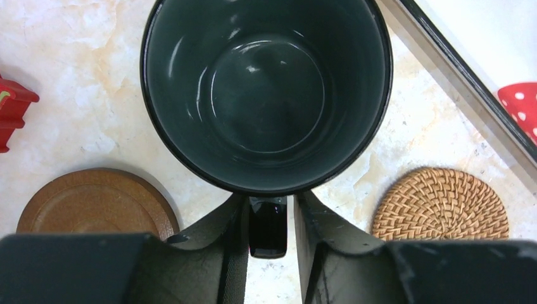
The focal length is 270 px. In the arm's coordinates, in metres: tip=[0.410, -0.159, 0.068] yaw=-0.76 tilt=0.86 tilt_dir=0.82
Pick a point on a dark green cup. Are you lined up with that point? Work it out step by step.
Dark green cup: pixel (266, 95)
Where the gripper would land if it went straight down: (273, 187)
Offset right in the image ≈ -0.004 m
Offset up in the image ≈ 0.047 m
Image right, in the arm's axes = (cos(yaw), sin(yaw)) = (cos(-0.76), sin(-0.76)) = (0.725, -0.689)
Image up, in the arm's axes = (-sin(yaw), cos(yaw)) = (0.689, 0.725)
Move = offset right · image right + offset up · image up = -0.004 · (0.725, -0.689) + 0.047 · (0.689, 0.725) = (0.029, 0.037) m
New position = tip + move = (0.410, -0.159) + (0.029, 0.037) = (0.439, -0.122) m
Distance to move = √(0.029² + 0.037²) = 0.047 m
Lined up (within 0.02 m)? 0.047 ≥ 0.02, so no
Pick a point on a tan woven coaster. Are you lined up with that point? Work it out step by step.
Tan woven coaster: pixel (440, 202)
Where the gripper would land if it went straight down: (273, 187)
Offset right in the image ≈ 0.120 m
Offset up in the image ≈ -0.017 m
Image right, in the arm's axes = (cos(yaw), sin(yaw)) = (cos(-0.76), sin(-0.76)) = (0.725, -0.689)
Image up, in the arm's axes = (-sin(yaw), cos(yaw)) = (0.689, 0.725)
Move = offset right · image right + offset up · image up = 0.120 · (0.725, -0.689) + (-0.017) · (0.689, 0.725) = (0.075, -0.095) m
New position = tip + move = (0.410, -0.159) + (0.075, -0.095) = (0.485, -0.254) m
Distance to move = √(0.075² + (-0.095)²) = 0.121 m
Lined up (within 0.02 m)? 0.121 ≥ 0.02, so no
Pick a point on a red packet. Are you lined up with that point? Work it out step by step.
Red packet: pixel (12, 111)
Where the gripper would land if it went straight down: (273, 187)
Offset right in the image ≈ -0.174 m
Offset up in the image ≈ 0.045 m
Image right, in the arm's axes = (cos(yaw), sin(yaw)) = (cos(-0.76), sin(-0.76)) = (0.725, -0.689)
Image up, in the arm's axes = (-sin(yaw), cos(yaw)) = (0.689, 0.725)
Move = offset right · image right + offset up · image up = -0.174 · (0.725, -0.689) + 0.045 · (0.689, 0.725) = (-0.095, 0.153) m
New position = tip + move = (0.410, -0.159) + (-0.095, 0.153) = (0.315, -0.006) m
Distance to move = √((-0.095)² + 0.153²) = 0.180 m
Lined up (within 0.02 m)? 0.180 ≥ 0.02, so no
